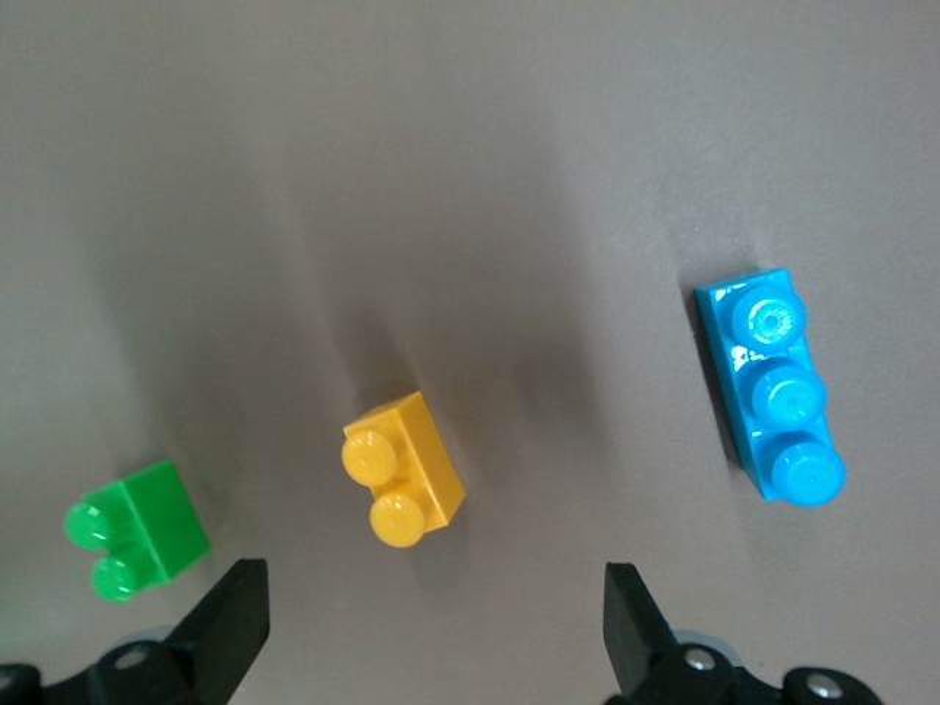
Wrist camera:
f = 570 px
the green brick side-to-side offset from the jaws: Left 18 centimeters
TCP lateral offset to the yellow block: Left 2 centimeters
TCP approach offset of the yellow block: 10 centimeters
the green brick z-depth: 32 centimeters
